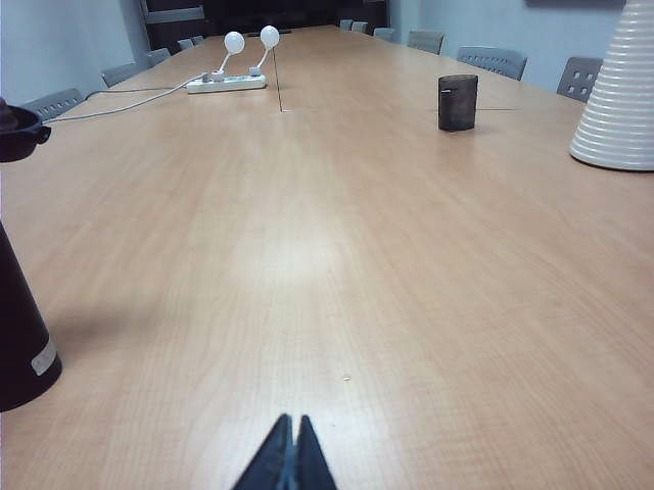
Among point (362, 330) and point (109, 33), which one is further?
point (109, 33)

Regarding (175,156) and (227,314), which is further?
(175,156)

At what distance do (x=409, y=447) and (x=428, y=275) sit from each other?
0.198 m

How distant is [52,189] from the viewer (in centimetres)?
79.6

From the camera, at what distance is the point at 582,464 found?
255mm

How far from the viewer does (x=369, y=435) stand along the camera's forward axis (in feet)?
0.932

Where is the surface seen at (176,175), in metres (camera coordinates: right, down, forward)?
(-0.272, -0.119, 0.808)

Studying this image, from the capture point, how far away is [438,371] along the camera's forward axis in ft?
1.077

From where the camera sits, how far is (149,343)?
38.5 centimetres

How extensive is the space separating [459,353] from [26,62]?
4.382m

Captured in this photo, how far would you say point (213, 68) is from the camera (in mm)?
2208

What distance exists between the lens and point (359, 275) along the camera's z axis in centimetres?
45.5

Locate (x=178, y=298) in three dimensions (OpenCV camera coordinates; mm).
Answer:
(-148, 53, 445)

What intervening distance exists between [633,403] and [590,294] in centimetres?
12.5

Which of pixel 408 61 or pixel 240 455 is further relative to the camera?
pixel 408 61

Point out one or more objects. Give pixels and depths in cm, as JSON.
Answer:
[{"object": "white ribbed cone", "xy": [622, 91], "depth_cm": 61.5}, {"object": "thermos cup", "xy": [17, 327], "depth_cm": 31.9}, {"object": "white power strip", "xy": [225, 83], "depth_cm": 159.9}, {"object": "dark cup", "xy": [458, 102], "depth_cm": 89.0}]

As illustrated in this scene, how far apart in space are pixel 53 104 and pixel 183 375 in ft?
5.044

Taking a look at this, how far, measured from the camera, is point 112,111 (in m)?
1.408
